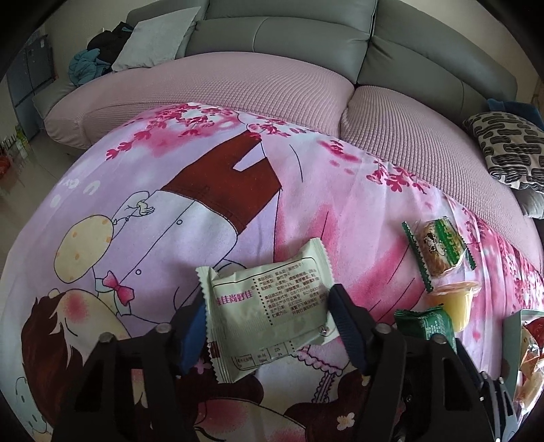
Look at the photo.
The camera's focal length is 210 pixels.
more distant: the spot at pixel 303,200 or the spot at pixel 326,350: the spot at pixel 303,200
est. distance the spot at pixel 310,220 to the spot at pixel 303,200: 1.9 centimetres
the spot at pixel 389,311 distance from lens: 11.9 centimetres
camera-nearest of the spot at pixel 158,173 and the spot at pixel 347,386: the spot at pixel 347,386
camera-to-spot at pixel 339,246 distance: 13.8 centimetres
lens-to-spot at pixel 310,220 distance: 14.5 centimetres
